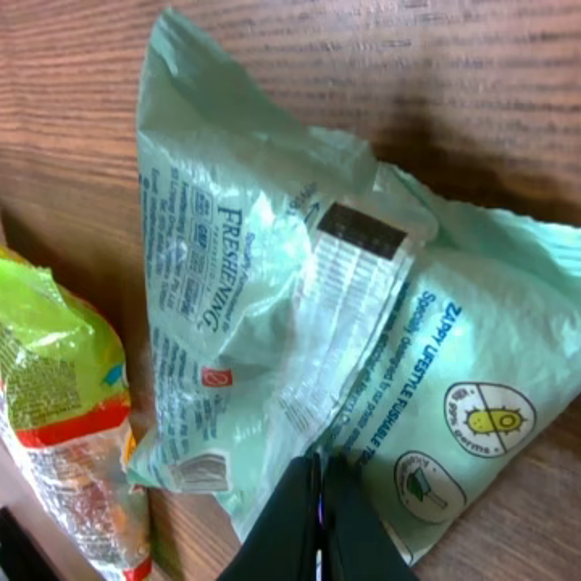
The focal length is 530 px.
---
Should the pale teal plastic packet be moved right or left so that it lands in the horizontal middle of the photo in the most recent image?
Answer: Left
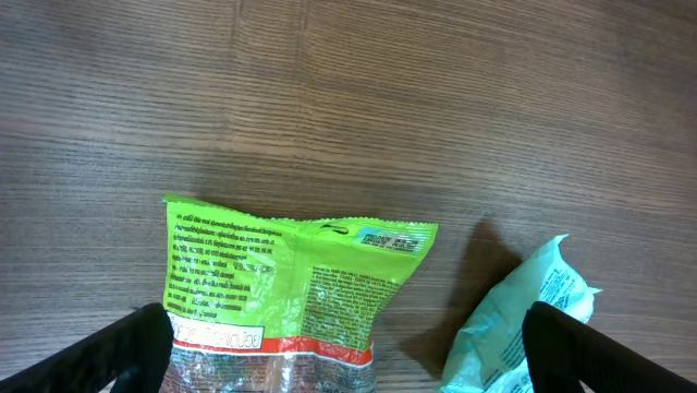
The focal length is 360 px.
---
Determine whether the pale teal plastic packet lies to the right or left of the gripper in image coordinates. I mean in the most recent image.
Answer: Right
